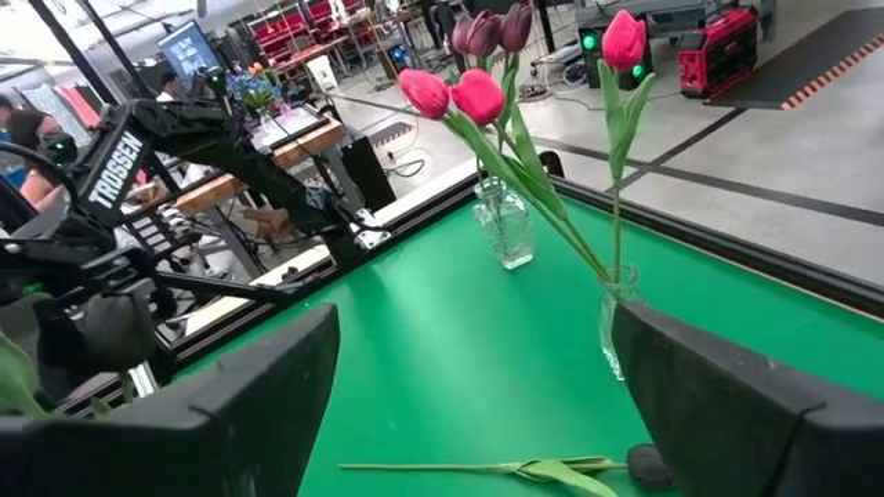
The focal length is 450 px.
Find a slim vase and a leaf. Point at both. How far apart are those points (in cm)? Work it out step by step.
Slim vase: pixel (502, 213), depth ≈ 63.6 cm
Leaf: pixel (550, 470), depth ≈ 38.9 cm
Gap in the image plane ≈ 24.2 cm
Depth gap = 63.6 − 38.9 = 24.7 cm
Total distance = √(gap in the image plane² + depth gap²) = √(24.2² + 24.7²) = 34.6 cm
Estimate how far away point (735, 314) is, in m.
0.470
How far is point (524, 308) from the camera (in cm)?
60.0
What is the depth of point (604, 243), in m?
0.648
